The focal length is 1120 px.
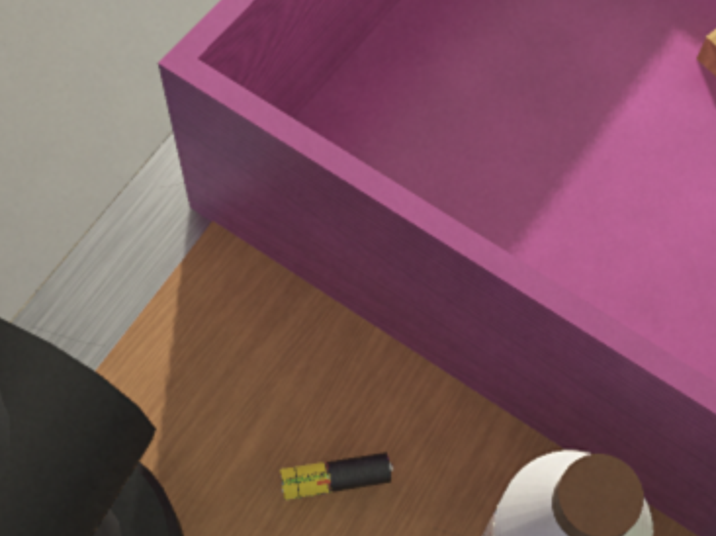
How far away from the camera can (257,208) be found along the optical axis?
0.535 metres

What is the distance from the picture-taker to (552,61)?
0.635m

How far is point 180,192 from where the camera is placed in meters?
0.592

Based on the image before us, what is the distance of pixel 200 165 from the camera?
1.762 feet

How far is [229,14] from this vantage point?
0.494m

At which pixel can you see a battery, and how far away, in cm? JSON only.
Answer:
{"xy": [335, 476], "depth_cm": 50.7}

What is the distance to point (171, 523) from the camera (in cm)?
47.7

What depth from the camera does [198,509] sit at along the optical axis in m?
0.513

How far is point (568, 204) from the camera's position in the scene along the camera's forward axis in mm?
592
